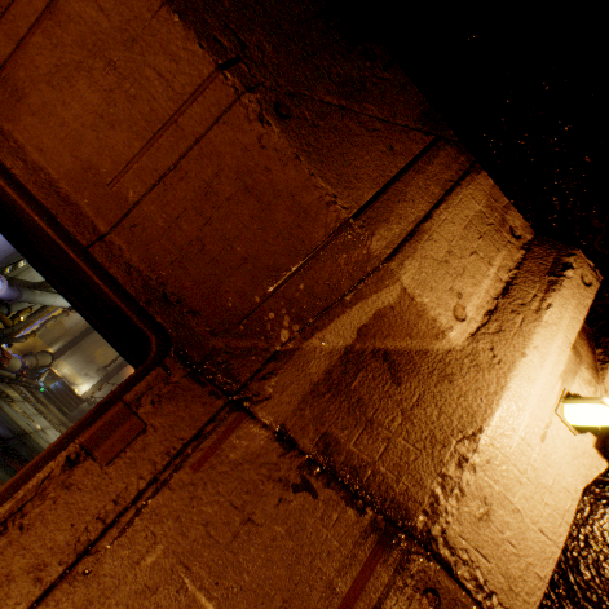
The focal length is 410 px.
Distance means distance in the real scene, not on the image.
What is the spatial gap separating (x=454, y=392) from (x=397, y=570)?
2.08 feet

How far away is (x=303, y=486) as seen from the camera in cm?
145

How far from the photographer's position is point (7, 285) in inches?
465

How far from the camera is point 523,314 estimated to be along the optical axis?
178 centimetres

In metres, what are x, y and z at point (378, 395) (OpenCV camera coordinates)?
(0.29, 0.35, 1.62)

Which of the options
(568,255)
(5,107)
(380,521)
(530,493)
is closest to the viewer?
(380,521)

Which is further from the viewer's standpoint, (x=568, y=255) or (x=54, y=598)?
(x=568, y=255)

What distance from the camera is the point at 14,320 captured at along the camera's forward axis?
1556 centimetres

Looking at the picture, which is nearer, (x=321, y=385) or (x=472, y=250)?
(x=321, y=385)

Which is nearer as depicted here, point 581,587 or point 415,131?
point 581,587

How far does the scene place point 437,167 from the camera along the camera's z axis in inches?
74.5

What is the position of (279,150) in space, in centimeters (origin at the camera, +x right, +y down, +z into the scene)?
(-9, -61, 159)

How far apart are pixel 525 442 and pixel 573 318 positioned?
2.16 ft

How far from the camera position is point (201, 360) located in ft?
5.92

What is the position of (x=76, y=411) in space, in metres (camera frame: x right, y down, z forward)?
(-15.56, 7.24, 29.55)

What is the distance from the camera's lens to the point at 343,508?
1.39 m

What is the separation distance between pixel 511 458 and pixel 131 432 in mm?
1419

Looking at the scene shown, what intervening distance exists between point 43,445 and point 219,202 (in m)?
15.3

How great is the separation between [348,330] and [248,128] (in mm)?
908

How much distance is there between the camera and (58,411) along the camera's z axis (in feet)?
81.2

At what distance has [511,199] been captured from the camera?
212 centimetres

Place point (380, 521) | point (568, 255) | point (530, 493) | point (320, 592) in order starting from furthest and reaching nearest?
1. point (568, 255)
2. point (530, 493)
3. point (380, 521)
4. point (320, 592)

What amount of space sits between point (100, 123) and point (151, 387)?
42.7 inches
